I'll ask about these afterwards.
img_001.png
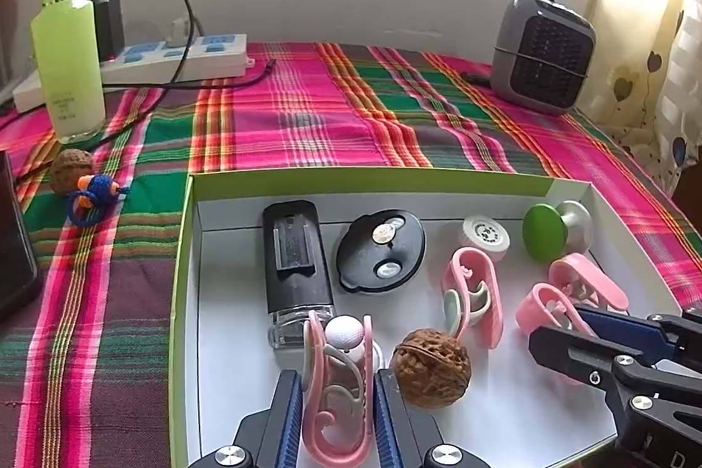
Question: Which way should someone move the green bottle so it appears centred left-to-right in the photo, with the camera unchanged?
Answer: Right.

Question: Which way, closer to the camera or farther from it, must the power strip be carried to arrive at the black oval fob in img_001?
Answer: Closer.

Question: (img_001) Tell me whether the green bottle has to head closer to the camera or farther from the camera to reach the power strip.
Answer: Farther.

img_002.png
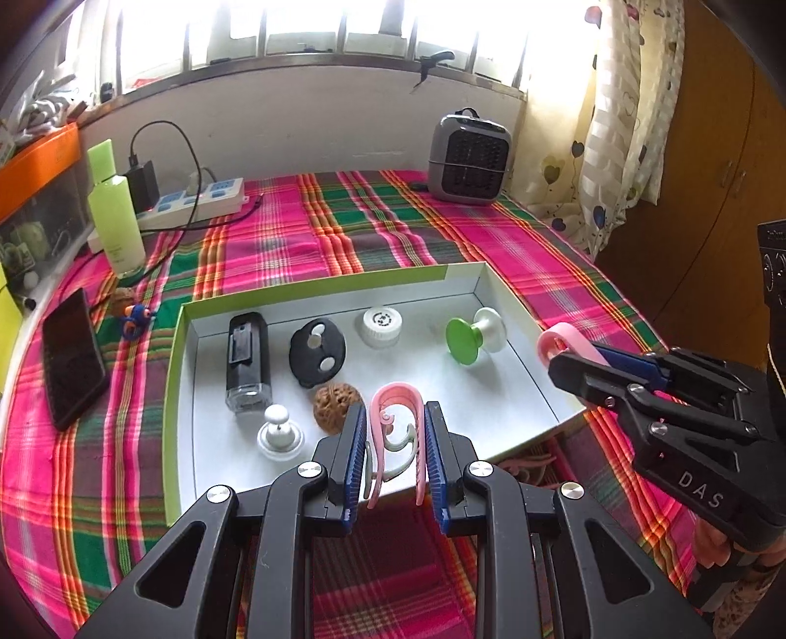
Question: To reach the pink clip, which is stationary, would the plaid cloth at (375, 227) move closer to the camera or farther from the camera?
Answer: Closer.

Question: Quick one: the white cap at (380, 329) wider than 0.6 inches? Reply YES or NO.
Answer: YES.

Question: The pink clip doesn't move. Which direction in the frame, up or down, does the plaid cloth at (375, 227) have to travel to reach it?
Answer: Down.

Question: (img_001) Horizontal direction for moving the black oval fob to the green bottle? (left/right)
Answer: Left.

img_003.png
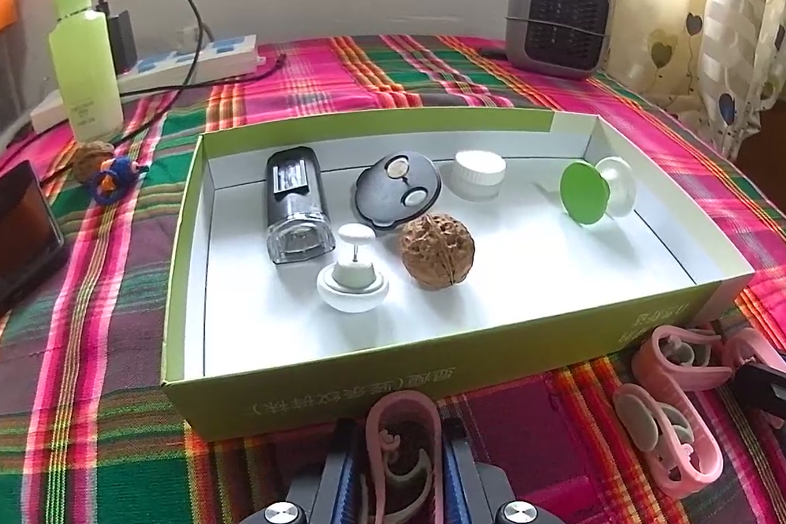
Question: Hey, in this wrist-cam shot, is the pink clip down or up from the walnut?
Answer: Down.

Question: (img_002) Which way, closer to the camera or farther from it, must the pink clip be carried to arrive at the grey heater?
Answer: Farther.

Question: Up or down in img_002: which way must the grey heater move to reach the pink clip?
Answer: Down.

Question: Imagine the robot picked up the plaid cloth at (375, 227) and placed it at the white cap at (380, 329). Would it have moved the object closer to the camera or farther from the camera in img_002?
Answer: Closer.

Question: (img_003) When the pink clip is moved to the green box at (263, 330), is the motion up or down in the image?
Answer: Up.

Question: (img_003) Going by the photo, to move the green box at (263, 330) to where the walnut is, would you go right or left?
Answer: Right.

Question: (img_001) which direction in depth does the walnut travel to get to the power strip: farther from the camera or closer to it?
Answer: Farther.

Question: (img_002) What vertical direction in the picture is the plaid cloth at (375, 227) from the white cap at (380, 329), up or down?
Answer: Up.

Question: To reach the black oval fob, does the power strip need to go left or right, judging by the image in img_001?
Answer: Right.

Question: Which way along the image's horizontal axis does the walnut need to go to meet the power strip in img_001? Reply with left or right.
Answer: Left.

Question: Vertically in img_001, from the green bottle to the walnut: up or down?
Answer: Down.

